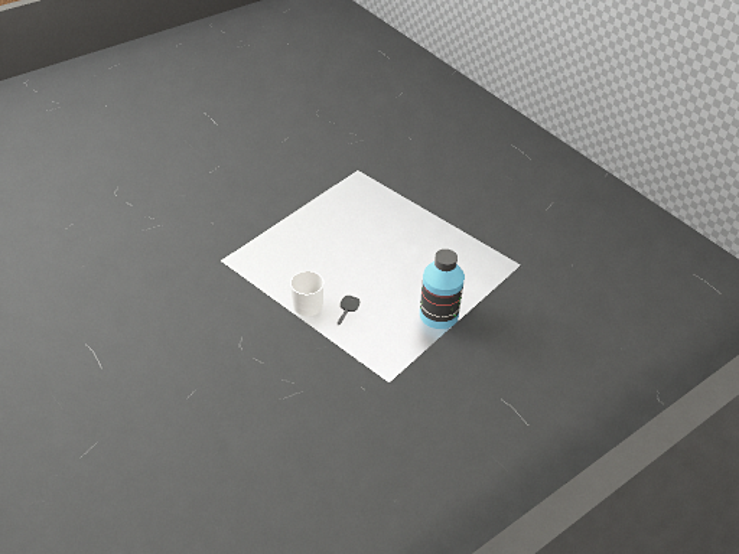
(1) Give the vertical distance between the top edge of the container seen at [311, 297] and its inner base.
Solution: 4 cm
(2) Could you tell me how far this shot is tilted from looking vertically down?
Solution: 45 deg
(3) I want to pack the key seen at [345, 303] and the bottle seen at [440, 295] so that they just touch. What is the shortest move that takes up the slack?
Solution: 8 cm
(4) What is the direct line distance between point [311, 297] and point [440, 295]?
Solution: 18 cm
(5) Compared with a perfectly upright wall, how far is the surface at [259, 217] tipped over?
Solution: 90 deg
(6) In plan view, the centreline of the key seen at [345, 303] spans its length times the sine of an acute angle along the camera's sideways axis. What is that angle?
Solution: 20 deg
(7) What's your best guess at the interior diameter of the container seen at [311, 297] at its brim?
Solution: 4 cm
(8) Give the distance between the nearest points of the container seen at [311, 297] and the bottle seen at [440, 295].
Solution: 13 cm
